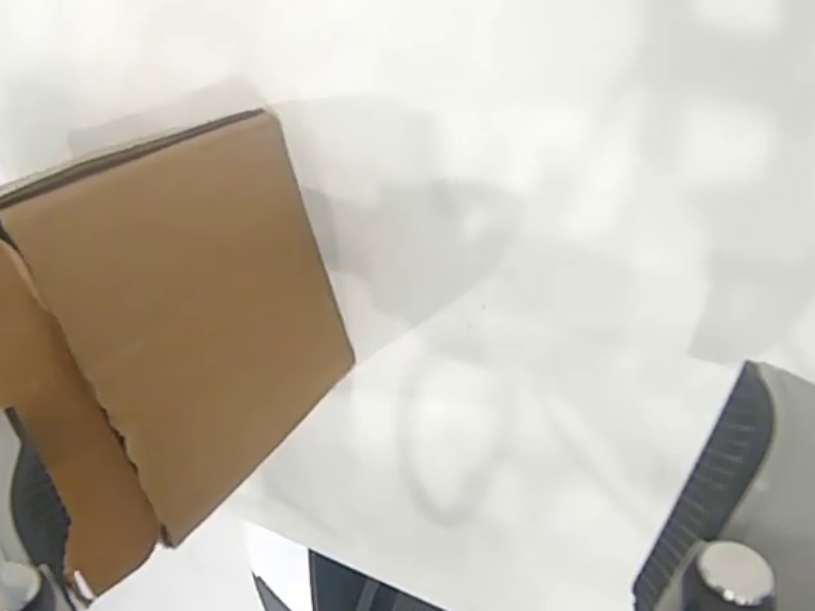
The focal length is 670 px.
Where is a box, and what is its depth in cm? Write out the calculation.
Pixel: (143, 300)
Endpoints: (54, 170), (187, 533)
Apparent size = √((187 - 54)² + (533 - 170)²) = 387 px
Actual size ≈ 8.1 cm
Distance from the camera = focal length · actual size / apparent size = 670 · 8.1 / 387 = 14.0 cm
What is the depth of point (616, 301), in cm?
15.2
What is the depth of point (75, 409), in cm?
12.6
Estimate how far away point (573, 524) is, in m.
0.191
